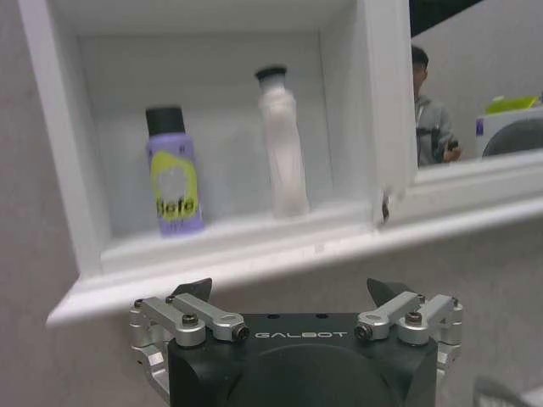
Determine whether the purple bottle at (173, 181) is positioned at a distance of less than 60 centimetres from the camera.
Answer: Yes
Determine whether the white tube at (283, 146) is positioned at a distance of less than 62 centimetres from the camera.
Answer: Yes
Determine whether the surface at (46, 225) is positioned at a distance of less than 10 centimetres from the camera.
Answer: No
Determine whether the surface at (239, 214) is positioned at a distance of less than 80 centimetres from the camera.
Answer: Yes
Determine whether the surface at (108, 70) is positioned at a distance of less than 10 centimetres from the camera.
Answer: No
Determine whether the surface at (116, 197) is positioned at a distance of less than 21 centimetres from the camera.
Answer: No
